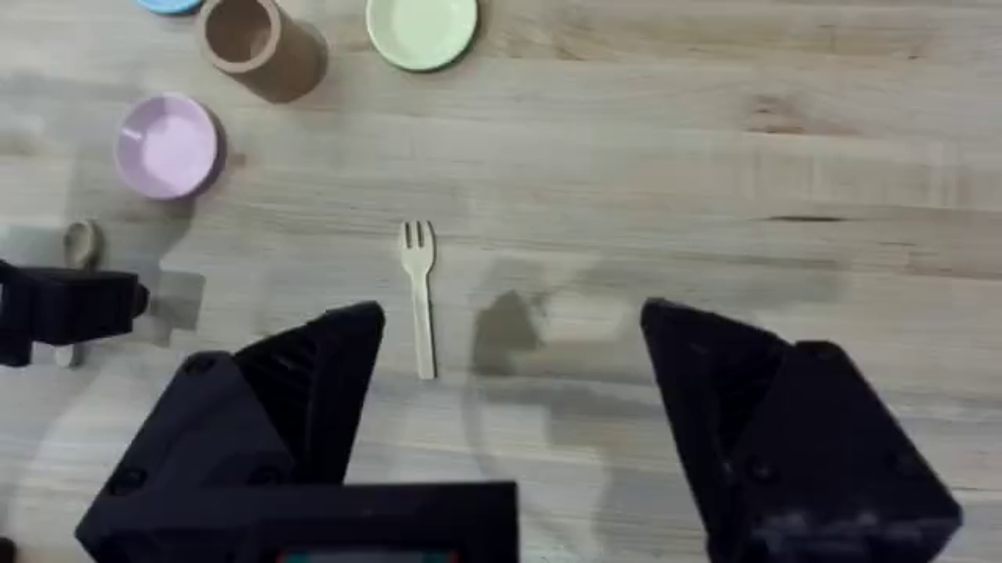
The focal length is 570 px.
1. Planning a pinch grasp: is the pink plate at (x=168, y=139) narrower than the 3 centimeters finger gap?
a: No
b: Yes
a
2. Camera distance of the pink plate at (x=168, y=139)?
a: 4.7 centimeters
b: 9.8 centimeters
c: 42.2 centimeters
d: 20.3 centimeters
c
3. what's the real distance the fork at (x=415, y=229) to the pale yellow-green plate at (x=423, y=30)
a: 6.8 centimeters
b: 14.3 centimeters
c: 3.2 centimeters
b
